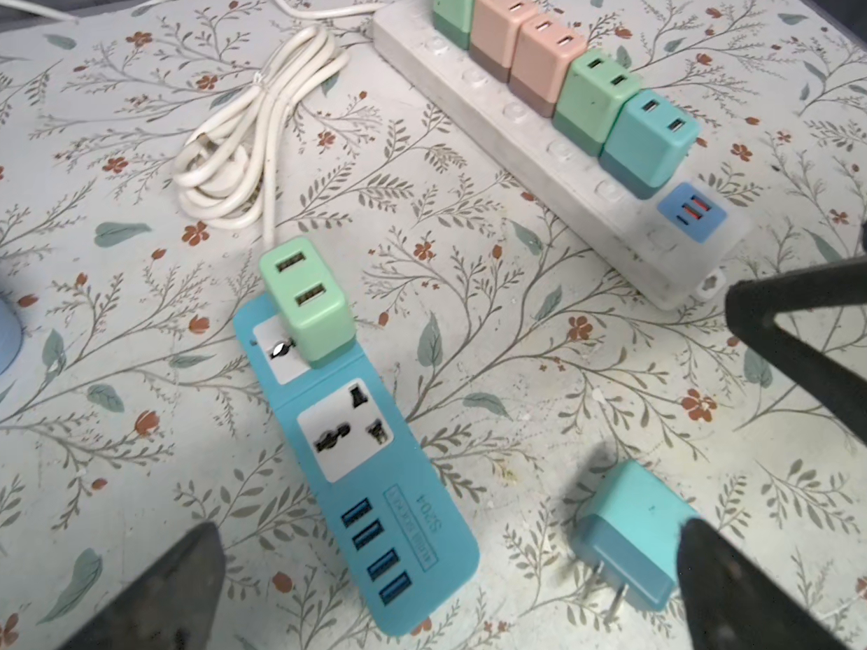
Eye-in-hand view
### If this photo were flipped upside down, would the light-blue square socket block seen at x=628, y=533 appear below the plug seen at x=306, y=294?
no

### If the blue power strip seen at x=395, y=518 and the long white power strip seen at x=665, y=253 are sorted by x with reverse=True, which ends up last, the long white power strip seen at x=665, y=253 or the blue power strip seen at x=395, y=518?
the blue power strip

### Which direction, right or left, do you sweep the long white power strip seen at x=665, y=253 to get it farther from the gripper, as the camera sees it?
right

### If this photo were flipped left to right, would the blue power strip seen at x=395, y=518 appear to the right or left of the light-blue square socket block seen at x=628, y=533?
right

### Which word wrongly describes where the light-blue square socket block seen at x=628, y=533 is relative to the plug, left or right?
left

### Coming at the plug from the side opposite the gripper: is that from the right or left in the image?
left

